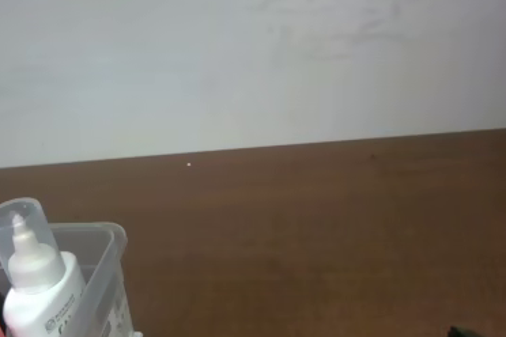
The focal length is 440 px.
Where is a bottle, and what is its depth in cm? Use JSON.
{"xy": [44, 269], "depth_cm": 24.3}
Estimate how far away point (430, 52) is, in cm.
55.4
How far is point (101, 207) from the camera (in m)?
0.546
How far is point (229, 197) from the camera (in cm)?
51.8
